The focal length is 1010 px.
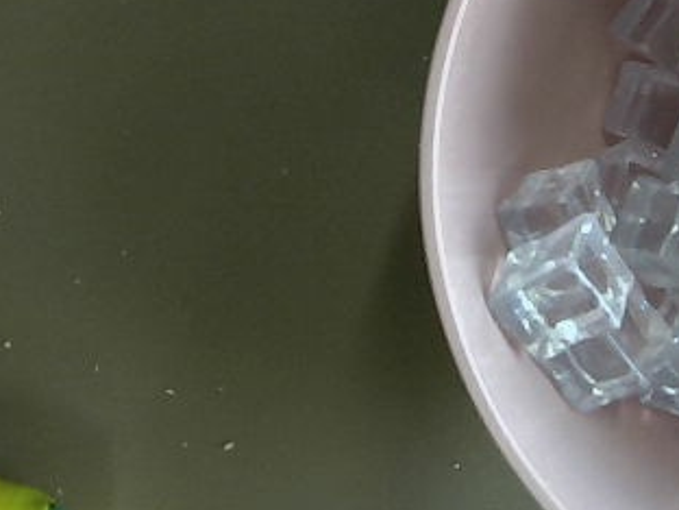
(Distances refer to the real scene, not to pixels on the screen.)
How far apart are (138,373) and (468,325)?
144 mm

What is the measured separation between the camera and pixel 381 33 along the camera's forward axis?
0.290 m

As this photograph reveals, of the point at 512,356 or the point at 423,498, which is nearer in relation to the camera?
the point at 512,356

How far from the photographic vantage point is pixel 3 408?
32.6cm

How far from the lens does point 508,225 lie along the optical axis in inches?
9.33

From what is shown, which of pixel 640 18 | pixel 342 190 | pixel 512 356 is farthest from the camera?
pixel 342 190

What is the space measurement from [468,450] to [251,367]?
69 millimetres

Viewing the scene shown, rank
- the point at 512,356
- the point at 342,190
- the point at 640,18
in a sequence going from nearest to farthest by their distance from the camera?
the point at 512,356 < the point at 640,18 < the point at 342,190

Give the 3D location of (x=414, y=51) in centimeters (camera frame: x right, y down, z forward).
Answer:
(2.2, -5.9, 28.9)

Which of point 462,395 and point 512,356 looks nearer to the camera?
point 512,356

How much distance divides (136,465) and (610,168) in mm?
170

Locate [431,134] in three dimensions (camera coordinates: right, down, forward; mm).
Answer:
(18, -23, 192)

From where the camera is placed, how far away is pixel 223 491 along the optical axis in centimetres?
31.7

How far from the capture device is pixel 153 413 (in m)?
0.318

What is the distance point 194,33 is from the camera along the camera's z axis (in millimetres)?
301

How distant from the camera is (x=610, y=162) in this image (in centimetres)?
25.2

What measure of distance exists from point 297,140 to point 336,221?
0.026 metres

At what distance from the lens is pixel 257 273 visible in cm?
30.7

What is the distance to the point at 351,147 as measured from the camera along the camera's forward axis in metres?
0.296

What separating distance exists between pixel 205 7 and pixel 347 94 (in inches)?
1.93

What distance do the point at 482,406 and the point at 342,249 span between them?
111mm

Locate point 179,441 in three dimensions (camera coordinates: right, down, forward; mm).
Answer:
(-47, 56, 317)

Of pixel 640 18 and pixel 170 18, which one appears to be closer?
pixel 640 18
